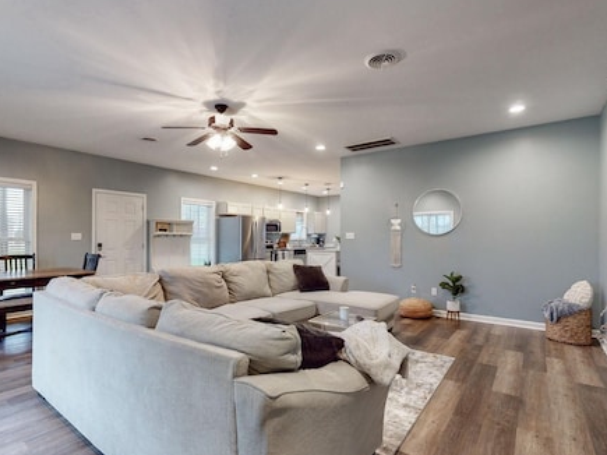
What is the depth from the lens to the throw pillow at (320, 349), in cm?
153.4
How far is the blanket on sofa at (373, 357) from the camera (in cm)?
159.5
